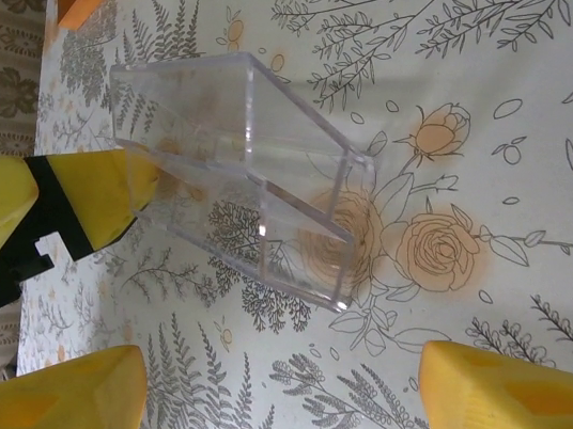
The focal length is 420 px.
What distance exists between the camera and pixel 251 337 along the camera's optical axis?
20.5 centimetres

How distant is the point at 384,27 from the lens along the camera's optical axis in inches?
6.06

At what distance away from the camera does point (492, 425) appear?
0.065 metres

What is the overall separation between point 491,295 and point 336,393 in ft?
0.248

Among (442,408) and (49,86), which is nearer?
(442,408)

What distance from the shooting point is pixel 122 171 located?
8.46 inches

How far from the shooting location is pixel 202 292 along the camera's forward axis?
238 millimetres

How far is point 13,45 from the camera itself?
0.546m

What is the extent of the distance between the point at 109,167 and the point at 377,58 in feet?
0.471

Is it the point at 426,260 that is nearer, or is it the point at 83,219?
the point at 426,260

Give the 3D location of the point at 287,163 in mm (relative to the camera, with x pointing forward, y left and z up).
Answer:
(185, 0, 22)

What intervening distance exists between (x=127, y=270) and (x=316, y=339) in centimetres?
18.8

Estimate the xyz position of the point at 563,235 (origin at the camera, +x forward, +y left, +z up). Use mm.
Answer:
(113, -74, -6)

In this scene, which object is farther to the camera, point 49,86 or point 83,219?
point 49,86

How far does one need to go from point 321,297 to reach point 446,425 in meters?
0.094

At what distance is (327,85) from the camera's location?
6.83 inches

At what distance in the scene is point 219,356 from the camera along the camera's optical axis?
224 millimetres

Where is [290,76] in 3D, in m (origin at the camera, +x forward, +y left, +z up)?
(0.190, -0.002, 0.063)

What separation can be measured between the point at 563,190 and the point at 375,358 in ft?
0.276

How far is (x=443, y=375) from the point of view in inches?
3.24

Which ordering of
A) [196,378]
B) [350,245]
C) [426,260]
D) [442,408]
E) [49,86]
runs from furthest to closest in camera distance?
[49,86], [196,378], [350,245], [426,260], [442,408]

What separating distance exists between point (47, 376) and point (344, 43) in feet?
0.495

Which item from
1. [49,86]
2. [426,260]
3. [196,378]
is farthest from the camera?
[49,86]
